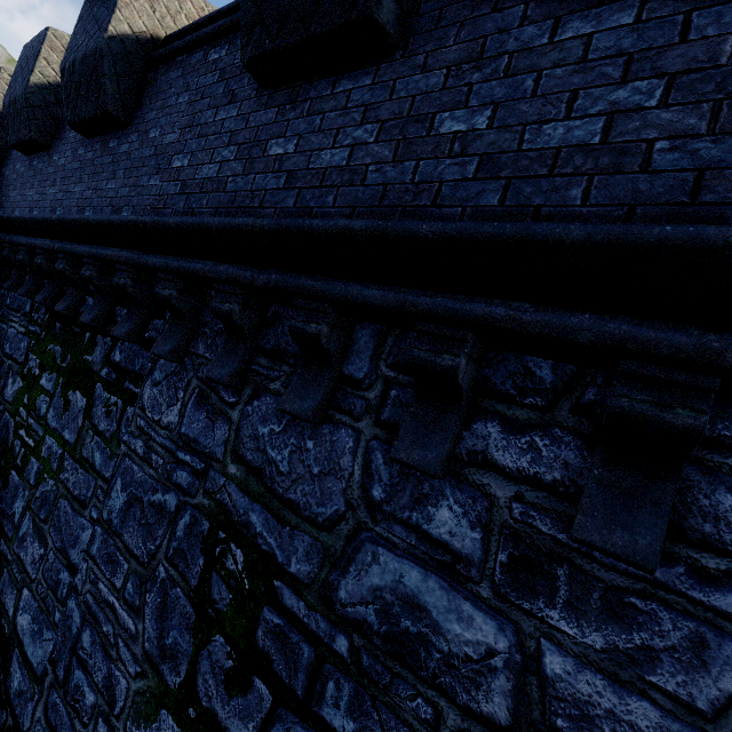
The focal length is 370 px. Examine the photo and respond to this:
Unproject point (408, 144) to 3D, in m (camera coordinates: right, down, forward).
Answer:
(0.26, -1.36, 2.25)

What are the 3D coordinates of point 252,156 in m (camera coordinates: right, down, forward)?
(-0.96, -1.77, 3.09)

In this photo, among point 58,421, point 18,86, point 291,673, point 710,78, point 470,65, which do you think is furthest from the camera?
point 18,86

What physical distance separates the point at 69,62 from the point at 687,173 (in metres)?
6.90

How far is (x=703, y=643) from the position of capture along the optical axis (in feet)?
5.05

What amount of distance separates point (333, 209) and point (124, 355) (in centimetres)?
361

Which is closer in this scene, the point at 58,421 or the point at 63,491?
the point at 63,491

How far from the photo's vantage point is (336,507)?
257 cm

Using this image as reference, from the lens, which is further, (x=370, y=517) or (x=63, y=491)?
(x=63, y=491)

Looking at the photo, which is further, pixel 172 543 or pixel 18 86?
pixel 18 86

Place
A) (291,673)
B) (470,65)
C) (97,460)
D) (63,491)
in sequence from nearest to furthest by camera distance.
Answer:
(470,65) → (291,673) → (97,460) → (63,491)

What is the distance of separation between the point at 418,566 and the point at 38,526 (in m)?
5.40

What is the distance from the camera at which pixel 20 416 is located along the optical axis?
19.4ft

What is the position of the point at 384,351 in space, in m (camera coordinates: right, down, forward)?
(0.14, -0.10, 2.62)

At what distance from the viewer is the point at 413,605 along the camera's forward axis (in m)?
2.17

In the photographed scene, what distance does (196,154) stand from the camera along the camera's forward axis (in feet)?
11.8

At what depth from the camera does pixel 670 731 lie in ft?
5.05

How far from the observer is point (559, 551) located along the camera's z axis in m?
1.86

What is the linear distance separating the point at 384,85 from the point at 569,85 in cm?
120

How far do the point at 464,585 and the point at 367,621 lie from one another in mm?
705

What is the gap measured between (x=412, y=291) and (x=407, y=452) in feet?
3.11

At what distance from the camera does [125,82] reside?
4488mm

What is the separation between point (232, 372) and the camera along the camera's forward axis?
3.19 meters
